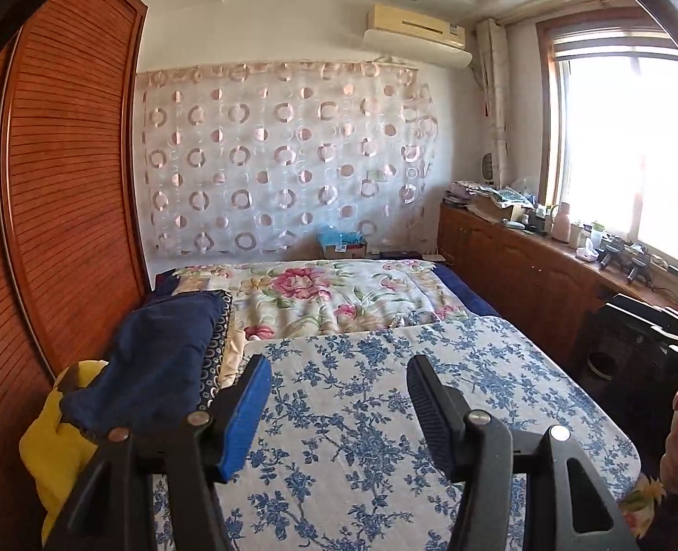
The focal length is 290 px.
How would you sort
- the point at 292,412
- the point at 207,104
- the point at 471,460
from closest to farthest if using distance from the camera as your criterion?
the point at 471,460 < the point at 292,412 < the point at 207,104

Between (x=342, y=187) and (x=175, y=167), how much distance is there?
49.28 inches

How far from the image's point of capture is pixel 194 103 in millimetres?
1591

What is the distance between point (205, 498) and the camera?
0.044 metres

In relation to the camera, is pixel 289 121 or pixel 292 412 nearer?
pixel 292 412

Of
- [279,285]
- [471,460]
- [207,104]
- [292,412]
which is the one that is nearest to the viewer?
[471,460]

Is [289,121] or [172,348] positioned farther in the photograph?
[289,121]

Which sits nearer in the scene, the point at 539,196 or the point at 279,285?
the point at 279,285

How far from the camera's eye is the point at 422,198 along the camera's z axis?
2.208m

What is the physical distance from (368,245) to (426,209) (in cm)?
57.0

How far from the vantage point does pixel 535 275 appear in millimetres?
1356

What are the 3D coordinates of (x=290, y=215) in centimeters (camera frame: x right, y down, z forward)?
(-35.4, -44.2, 208.0)

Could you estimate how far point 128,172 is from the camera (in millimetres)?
929

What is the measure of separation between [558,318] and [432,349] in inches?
48.75

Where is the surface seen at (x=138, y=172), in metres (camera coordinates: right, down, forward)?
(-1.473, -0.775, 1.666)

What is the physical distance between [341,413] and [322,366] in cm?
9.7

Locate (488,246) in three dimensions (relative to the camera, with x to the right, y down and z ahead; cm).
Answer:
(100.2, -20.2, 175.6)

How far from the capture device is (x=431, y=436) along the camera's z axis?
0.078m

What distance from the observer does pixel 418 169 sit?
2102 mm

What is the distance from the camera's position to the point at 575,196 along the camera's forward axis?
1400 mm

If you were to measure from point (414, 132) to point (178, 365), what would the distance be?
2.225 metres

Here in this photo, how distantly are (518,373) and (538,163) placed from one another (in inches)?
74.69

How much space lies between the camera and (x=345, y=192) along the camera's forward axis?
6.918ft
